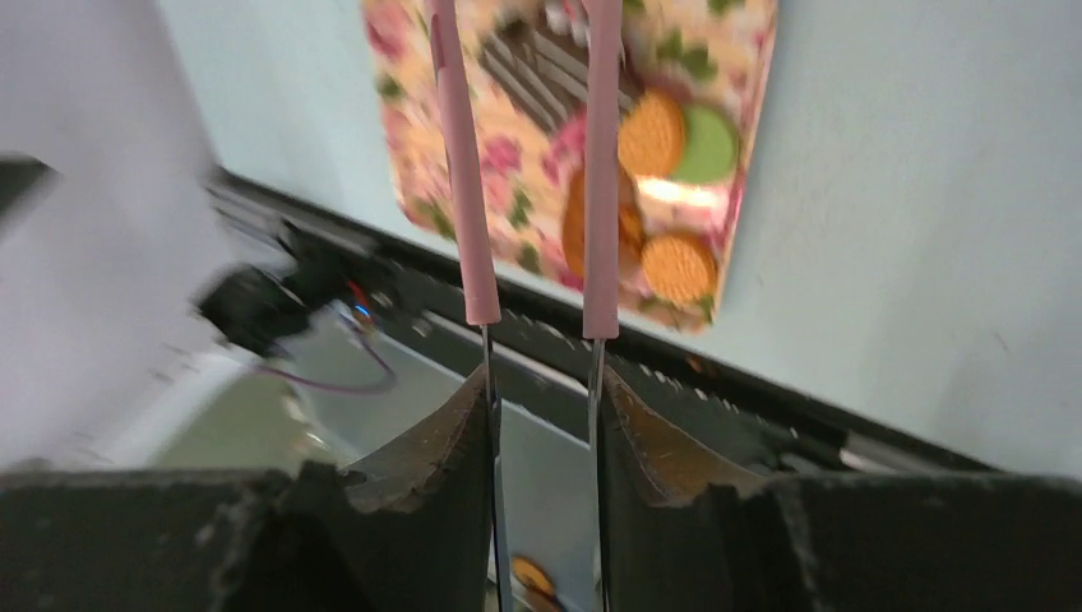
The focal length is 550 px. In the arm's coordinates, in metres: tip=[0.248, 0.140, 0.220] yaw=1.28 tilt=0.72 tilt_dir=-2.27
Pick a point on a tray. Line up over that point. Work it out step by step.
Tray: at (697, 41)
Spot straight below the gripper: (802, 152)
Gap right in the picture ≈ -0.063 m
Gap up in the picture ≈ 0.047 m
Picture right, in the arm's axes = (cos(yaw), sin(yaw)) = (cos(1.28), sin(1.28)) = (0.287, 0.958)
Picture up, in the arm's axes = (-sin(yaw), cos(yaw)) = (-0.958, 0.287)
Move = gap right × picture right + gap up × picture up = -0.063 × (0.287, 0.958) + 0.047 × (-0.958, 0.287) = (-0.063, -0.047) m
New position = tip + move = (0.248, 0.140) + (-0.063, -0.047) = (0.185, 0.093) m
Distance to move = √((-0.063)² + (-0.047)²) = 0.079 m
Lined up before moving (within 0.02 m)? 0.079 ≥ 0.02, so no
